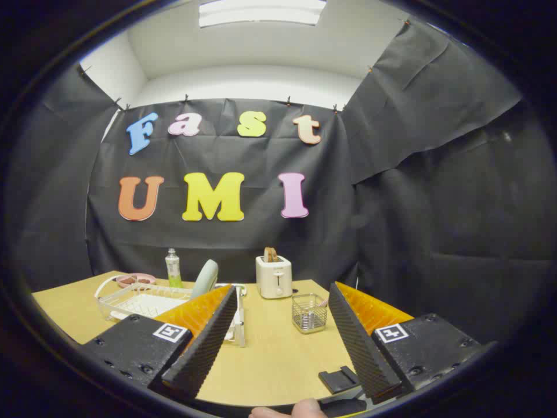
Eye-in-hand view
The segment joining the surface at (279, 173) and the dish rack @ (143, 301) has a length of 102.0 centimetres.
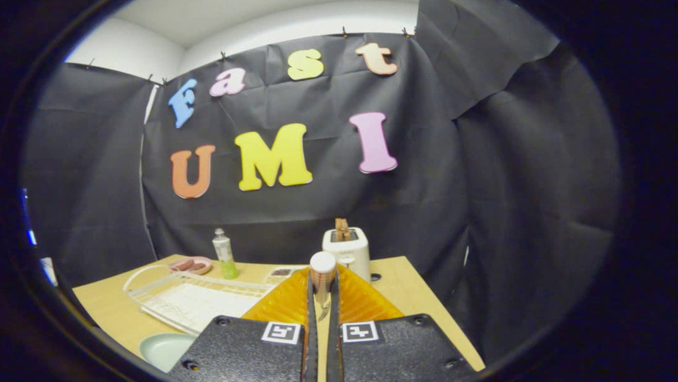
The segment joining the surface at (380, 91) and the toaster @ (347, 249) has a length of 81.0 centimetres.
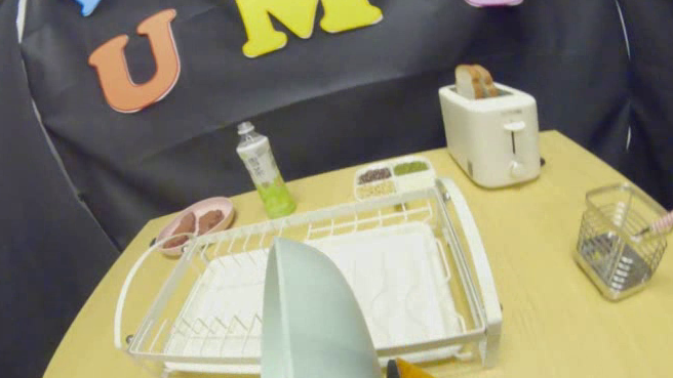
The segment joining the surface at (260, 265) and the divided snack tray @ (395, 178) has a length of 34.0 centimetres.
